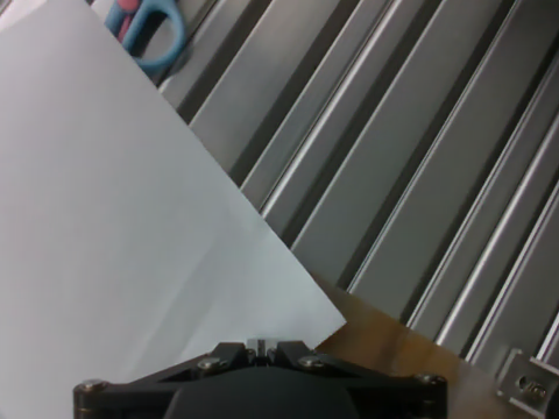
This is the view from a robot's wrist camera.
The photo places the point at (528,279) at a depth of 29.9 cm.
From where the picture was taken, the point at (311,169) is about 27.7 cm away.
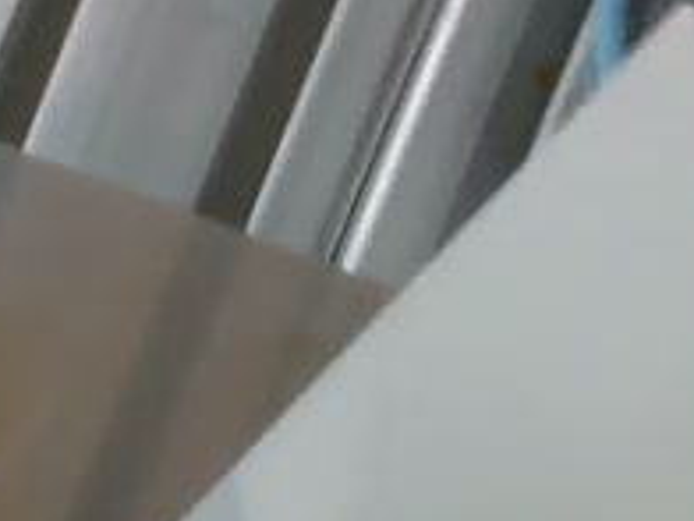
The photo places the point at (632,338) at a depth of 26.3 cm.
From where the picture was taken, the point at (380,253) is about 27.3 cm away.
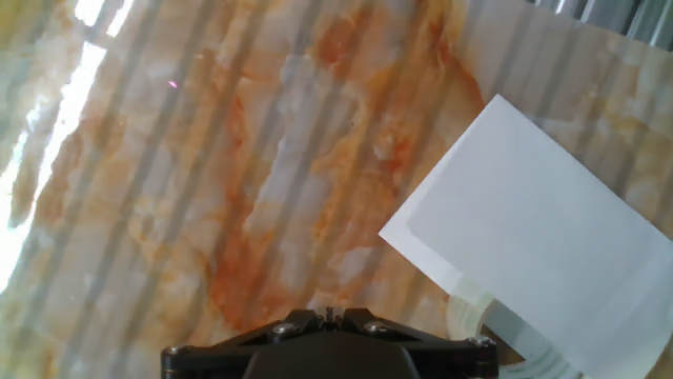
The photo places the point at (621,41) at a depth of 38.1 cm.
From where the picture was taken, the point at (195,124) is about 38.3 cm away.
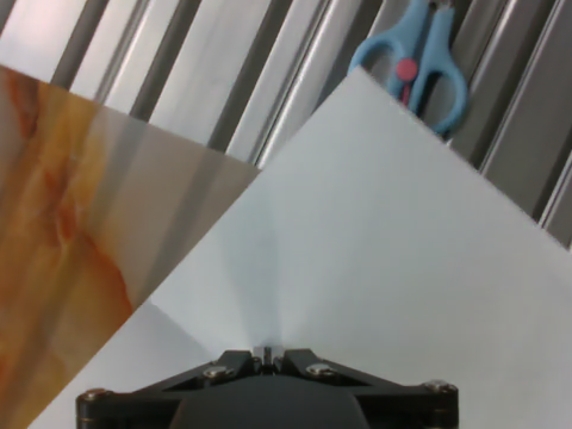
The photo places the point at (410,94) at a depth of 26.1 cm.
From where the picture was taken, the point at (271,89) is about 26.4 cm away.
